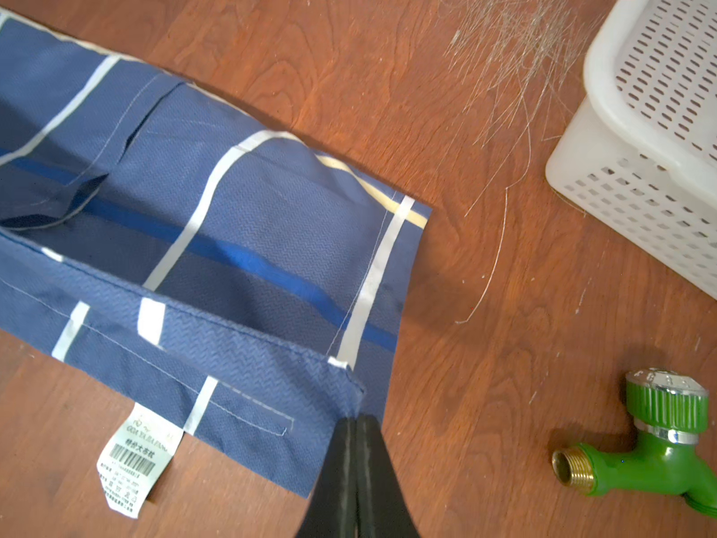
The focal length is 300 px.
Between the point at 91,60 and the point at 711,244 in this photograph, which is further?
the point at 91,60

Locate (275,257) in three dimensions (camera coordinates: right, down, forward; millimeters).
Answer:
(-55, -7, 203)

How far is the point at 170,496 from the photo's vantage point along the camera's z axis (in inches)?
7.77

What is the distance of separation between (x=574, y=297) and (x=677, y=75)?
0.747 feet

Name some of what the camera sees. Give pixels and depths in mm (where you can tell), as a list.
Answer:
- small white printed label (135,462): 199 mm
- white perforated plastic basket (631,218): 209 mm
- brass thread (578,468)

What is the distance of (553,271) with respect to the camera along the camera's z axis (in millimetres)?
231

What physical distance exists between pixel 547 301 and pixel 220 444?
0.821ft

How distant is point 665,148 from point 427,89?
0.17m

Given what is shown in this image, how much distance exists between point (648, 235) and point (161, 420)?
359 millimetres

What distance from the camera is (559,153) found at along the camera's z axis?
21.5 centimetres

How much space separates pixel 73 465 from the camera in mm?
199

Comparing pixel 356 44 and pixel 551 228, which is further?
pixel 356 44

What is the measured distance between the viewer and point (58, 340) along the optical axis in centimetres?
20.5

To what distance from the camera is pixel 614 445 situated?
0.21 metres

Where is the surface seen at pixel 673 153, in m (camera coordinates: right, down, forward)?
(0.150, -0.051, 0.141)

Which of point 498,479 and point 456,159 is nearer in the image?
point 498,479

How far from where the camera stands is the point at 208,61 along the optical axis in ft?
0.85

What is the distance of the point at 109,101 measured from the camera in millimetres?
231
